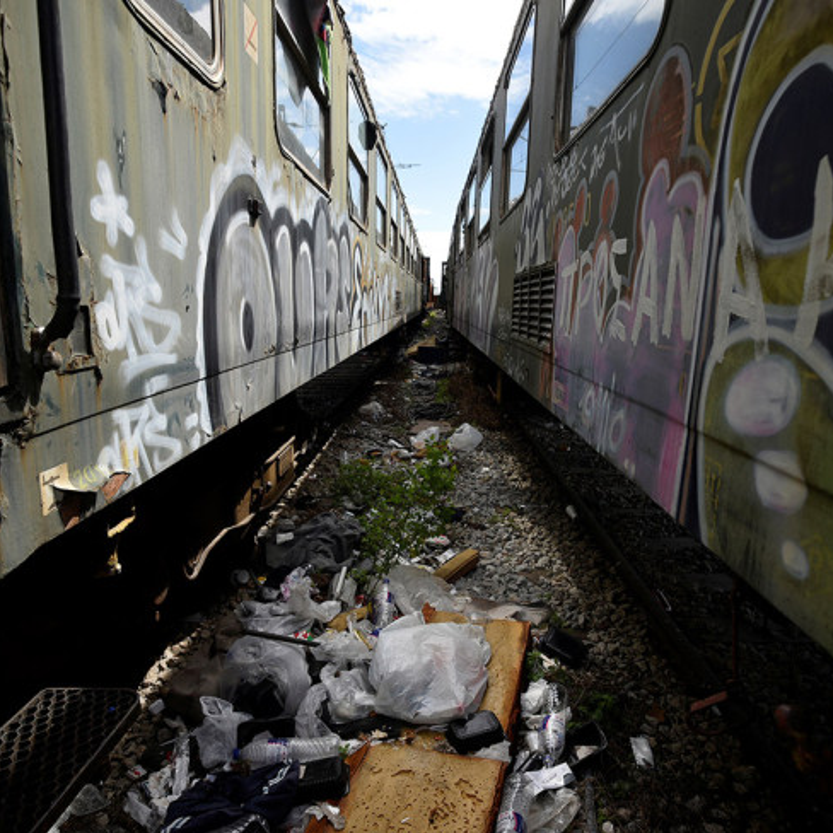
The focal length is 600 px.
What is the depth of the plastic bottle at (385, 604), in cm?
323.0
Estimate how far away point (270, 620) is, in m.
3.164
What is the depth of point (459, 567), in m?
3.869
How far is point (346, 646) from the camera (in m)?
2.818
